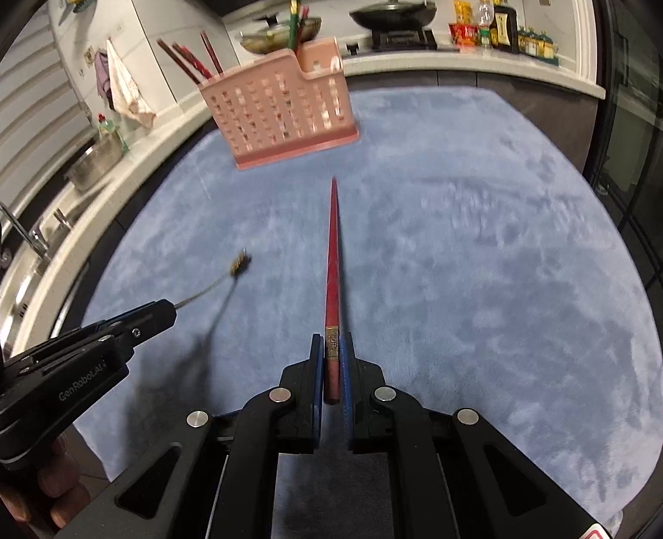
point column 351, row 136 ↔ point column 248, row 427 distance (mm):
354
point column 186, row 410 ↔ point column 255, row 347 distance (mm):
79
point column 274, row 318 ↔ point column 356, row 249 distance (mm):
84
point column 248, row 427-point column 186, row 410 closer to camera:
point column 248, row 427
